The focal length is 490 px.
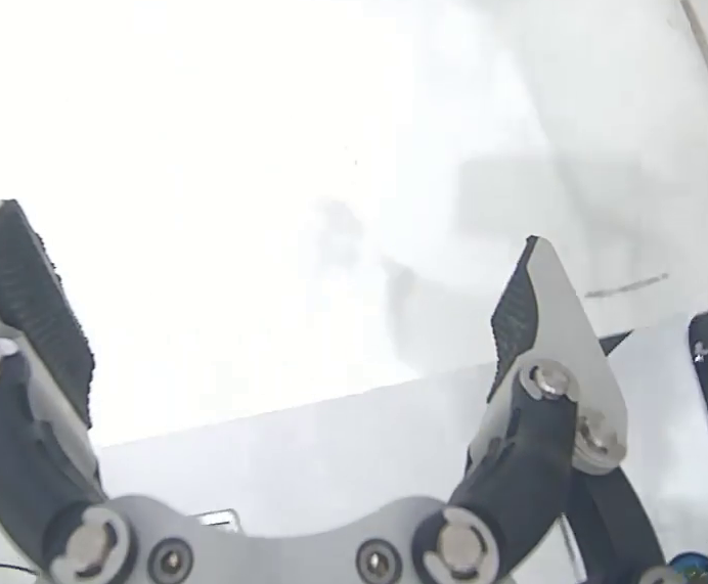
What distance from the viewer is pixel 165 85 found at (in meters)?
0.232

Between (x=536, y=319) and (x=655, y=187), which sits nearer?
(x=536, y=319)

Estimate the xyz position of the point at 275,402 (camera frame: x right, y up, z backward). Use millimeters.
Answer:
(-40, -56, -257)

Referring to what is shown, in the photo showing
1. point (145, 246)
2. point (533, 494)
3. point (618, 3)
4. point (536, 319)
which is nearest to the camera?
point (533, 494)

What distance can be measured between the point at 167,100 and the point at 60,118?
0.071 m

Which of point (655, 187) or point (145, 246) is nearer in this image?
point (655, 187)

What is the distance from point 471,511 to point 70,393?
76mm

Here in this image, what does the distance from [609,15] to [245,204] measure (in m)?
0.177

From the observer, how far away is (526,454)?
0.083m

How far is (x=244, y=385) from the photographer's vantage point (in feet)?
0.846

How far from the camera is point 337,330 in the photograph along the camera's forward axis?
243 millimetres

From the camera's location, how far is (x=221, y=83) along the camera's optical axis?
0.227 metres

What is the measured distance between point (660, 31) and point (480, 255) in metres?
0.114

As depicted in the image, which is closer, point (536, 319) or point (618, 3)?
point (536, 319)

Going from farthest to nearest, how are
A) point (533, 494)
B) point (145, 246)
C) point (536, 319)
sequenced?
1. point (145, 246)
2. point (536, 319)
3. point (533, 494)

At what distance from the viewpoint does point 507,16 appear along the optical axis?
201mm

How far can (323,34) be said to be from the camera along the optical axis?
21.4cm

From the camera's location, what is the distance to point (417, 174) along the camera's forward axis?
0.725ft

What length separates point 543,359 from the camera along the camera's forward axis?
3.84 inches

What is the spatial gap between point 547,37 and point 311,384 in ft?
0.621

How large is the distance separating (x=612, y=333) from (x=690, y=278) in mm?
37

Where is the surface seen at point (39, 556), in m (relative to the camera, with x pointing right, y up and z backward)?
(-0.041, -0.035, -0.062)

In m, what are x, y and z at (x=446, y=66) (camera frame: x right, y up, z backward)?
(0.041, 0.098, -0.209)
